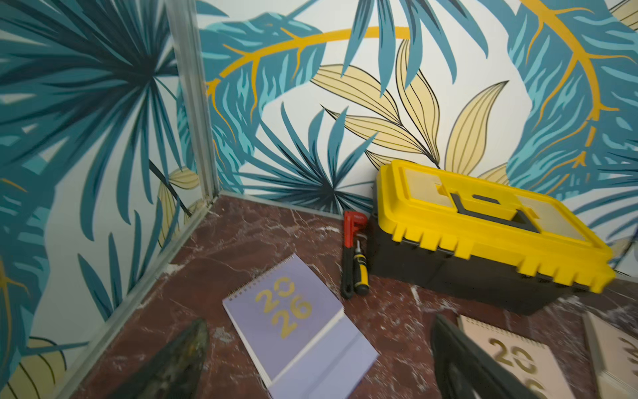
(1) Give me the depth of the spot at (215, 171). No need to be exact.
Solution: 57 cm
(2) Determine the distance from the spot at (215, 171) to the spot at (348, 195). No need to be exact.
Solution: 35 cm
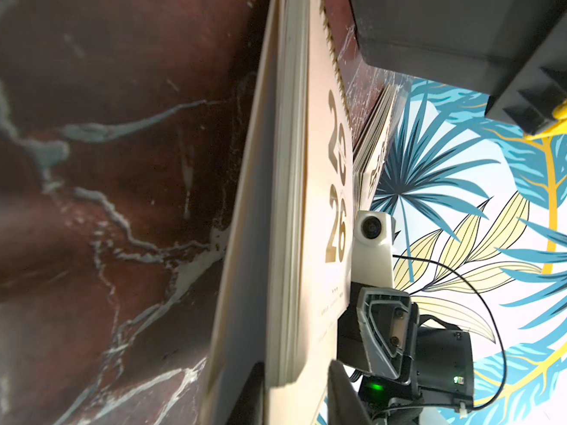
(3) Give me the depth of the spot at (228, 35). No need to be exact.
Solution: 10 cm
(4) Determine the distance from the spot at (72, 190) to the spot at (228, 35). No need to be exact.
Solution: 7 cm
